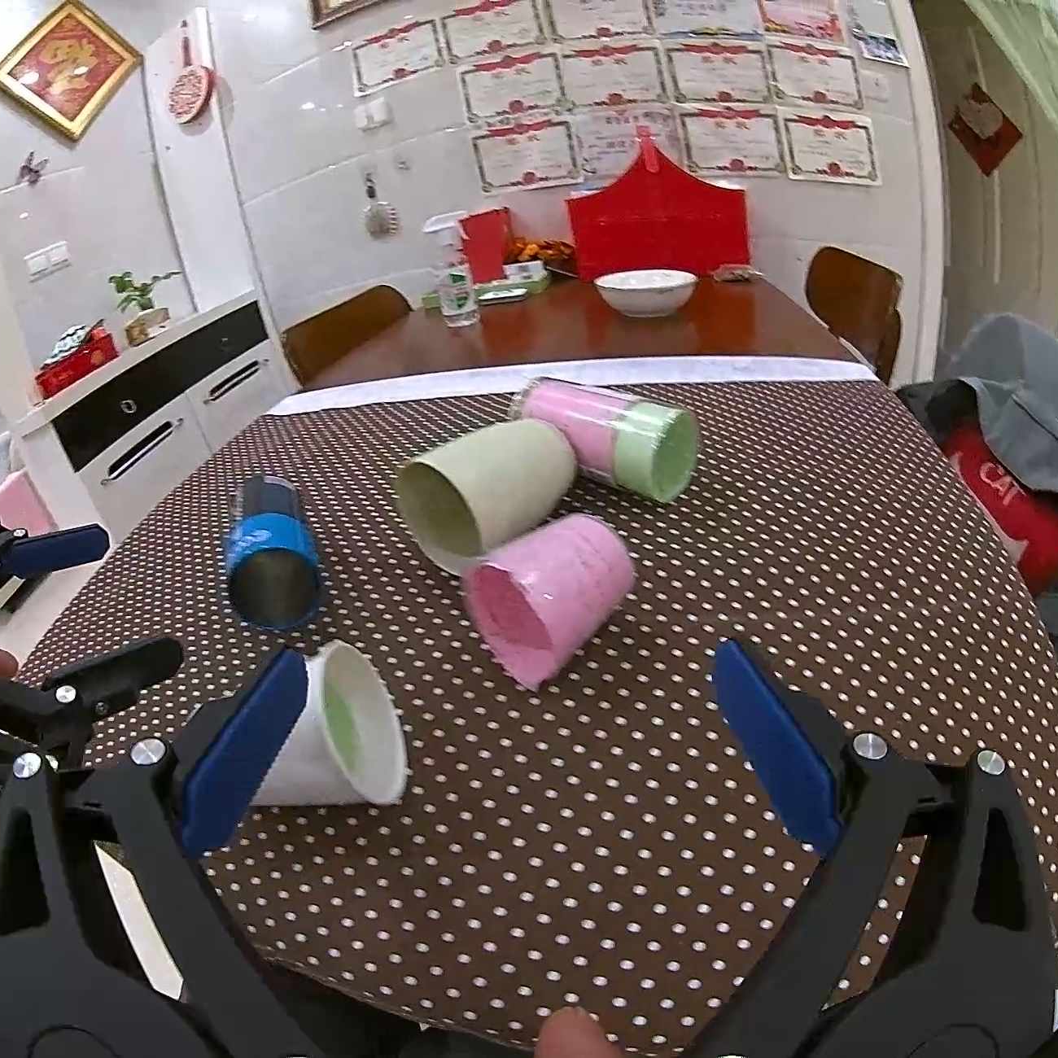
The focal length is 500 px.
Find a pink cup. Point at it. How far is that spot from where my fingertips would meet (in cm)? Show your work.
Where the fingertips would meet: at (515, 641), depth ≈ 12.9 cm
Pink cup: at (549, 595), depth ≈ 22.0 cm
Forward = object depth - fingertip depth = 22.0 - 12.9 = 9.1 cm
Right of the fingertips ≈ 1.6 cm
Down from the fingertips ≈ 0.4 cm
Total distance = sqrt(forward^2 + right^2 + down^2) = sqrt(9.1^2 + 1.6^2 + 0.4^2) = 9.2 cm
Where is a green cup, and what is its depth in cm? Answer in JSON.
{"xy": [484, 493], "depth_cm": 28.0}
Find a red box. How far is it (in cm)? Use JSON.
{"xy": [659, 229], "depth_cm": 95.8}
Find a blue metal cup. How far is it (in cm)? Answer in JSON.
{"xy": [273, 554], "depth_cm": 29.2}
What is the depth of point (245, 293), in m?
1.420
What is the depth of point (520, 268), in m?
1.143
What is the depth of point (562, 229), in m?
1.193
